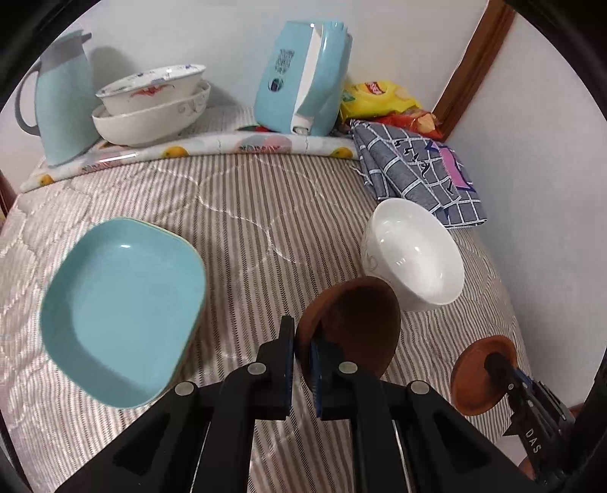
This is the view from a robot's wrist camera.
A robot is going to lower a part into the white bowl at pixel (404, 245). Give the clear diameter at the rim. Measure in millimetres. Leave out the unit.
116
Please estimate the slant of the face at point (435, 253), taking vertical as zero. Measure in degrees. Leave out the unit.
40
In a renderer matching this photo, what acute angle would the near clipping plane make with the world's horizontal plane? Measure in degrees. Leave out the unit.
37
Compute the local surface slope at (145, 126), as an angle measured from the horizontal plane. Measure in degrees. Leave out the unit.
76
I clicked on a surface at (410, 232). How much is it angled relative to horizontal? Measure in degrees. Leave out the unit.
43
